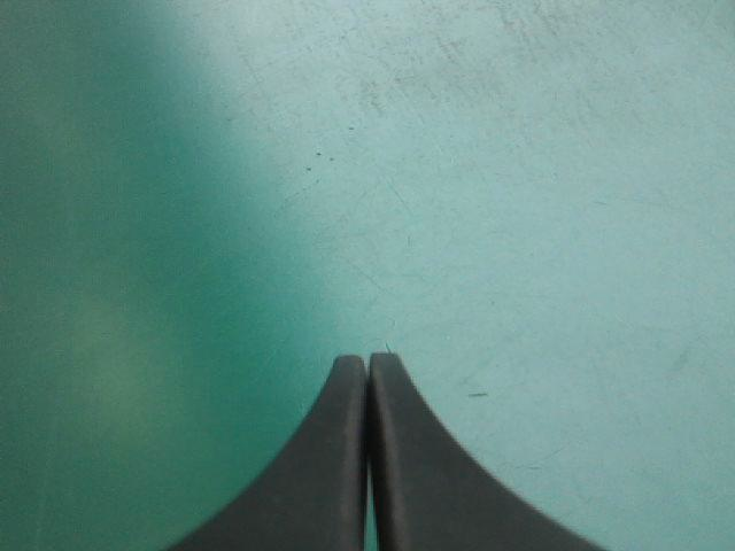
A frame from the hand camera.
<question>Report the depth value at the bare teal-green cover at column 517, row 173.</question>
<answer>0.344 meters</answer>
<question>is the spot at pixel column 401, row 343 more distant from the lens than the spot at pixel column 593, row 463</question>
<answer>yes</answer>
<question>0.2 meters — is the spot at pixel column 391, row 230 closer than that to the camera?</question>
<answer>no</answer>
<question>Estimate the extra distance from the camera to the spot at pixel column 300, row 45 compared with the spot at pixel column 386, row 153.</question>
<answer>0.063 meters</answer>
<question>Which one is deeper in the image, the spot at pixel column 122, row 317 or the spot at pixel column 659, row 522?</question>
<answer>the spot at pixel column 122, row 317</answer>
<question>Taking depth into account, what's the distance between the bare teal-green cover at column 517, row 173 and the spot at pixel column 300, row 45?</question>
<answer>0.197 meters</answer>
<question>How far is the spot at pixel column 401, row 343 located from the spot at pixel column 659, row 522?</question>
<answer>0.137 meters</answer>
